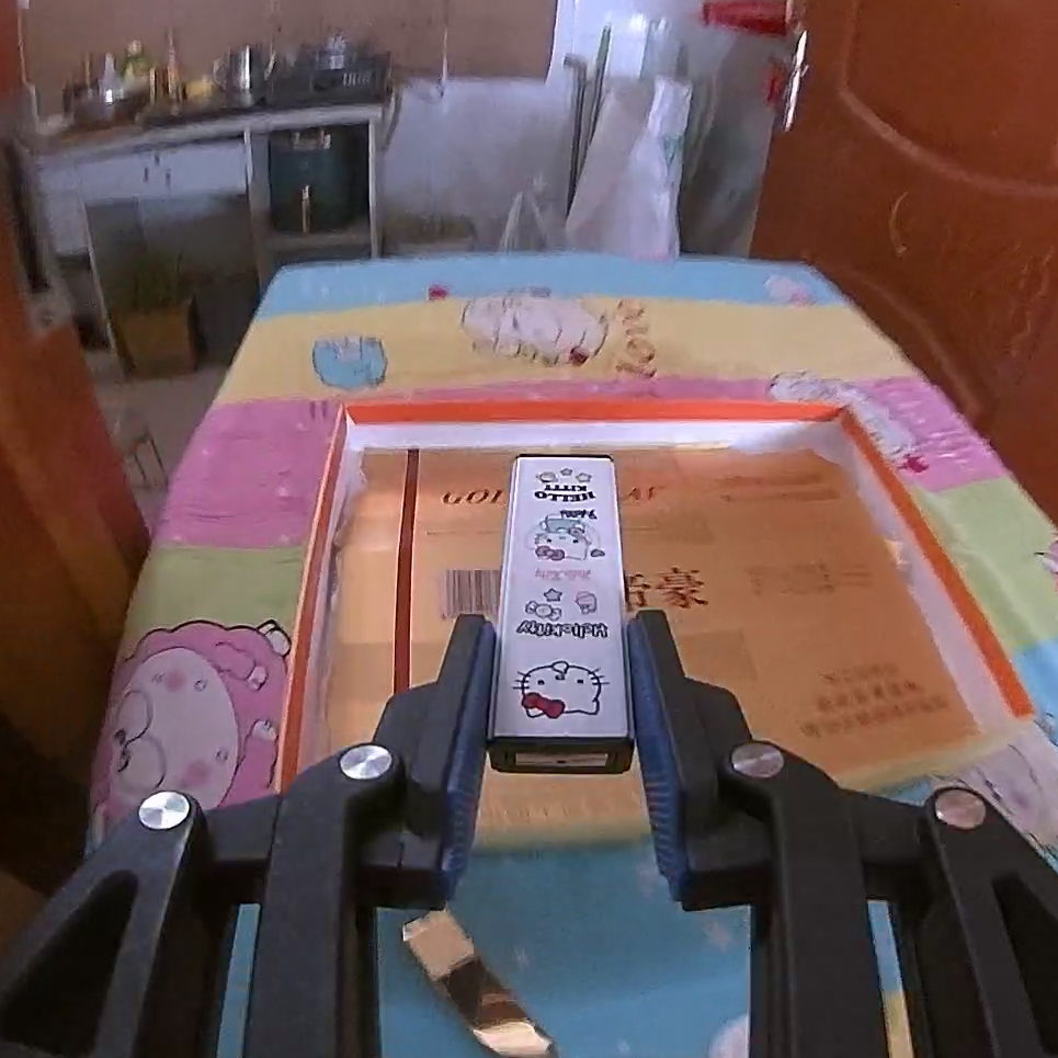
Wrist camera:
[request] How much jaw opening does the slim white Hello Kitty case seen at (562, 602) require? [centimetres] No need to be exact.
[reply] 2
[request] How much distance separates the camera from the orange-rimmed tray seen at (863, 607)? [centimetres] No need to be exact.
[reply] 30
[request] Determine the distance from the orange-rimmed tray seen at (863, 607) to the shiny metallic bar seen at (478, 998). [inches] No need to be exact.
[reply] 10
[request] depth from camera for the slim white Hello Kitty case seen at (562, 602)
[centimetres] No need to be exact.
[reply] 12
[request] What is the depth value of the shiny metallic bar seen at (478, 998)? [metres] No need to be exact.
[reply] 0.15
